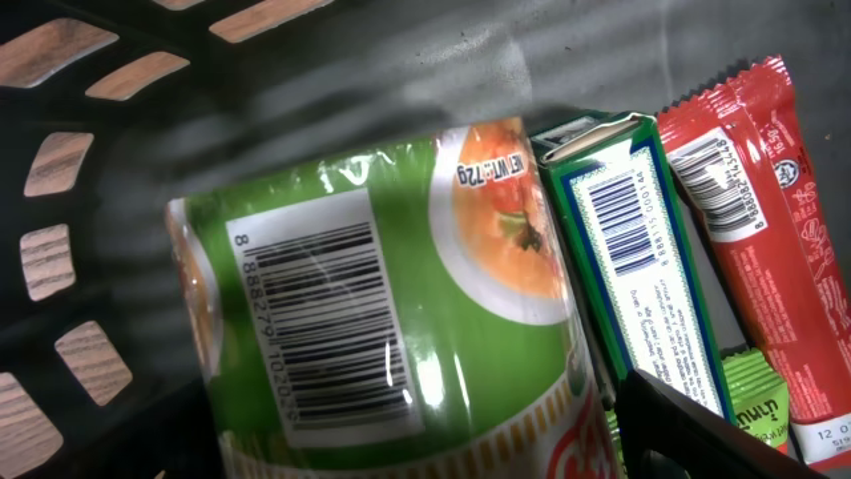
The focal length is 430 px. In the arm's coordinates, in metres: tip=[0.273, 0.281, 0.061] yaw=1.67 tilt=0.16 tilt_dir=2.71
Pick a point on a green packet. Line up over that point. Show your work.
Green packet: at (601, 153)
Spot straight below the gripper: (413, 312)
Gap right in the image ≈ 0.038 m
Gap up in the image ≈ 0.050 m
Image right, in the arm's axes = (cos(yaw), sin(yaw)) = (cos(1.67), sin(1.67)) = (-0.099, 0.995)
Image up, in the arm's axes = (-sin(yaw), cos(yaw)) = (-0.995, -0.099)
Move = gap right * image right + gap up * image up = 0.038 * (-0.099, 0.995) + 0.050 * (-0.995, -0.099) = (-0.054, 0.033) m
Target = tip + move = (0.273, 0.281) + (-0.054, 0.033) = (0.219, 0.314) m
Length of the move = sqrt((-0.054)^2 + 0.033^2) = 0.063 m
Lined up before the move (within 0.02 m)? 0.063 >= 0.02, so no
